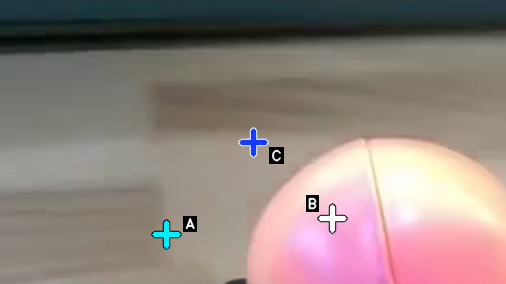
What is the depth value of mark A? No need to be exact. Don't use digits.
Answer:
one hundred fifty millimetres
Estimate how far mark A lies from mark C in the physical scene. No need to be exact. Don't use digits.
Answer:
thirty-three millimetres
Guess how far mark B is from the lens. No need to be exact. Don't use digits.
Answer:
eighty-eight millimetres
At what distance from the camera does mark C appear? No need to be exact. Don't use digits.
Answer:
one hundred fifty-eight millimetres
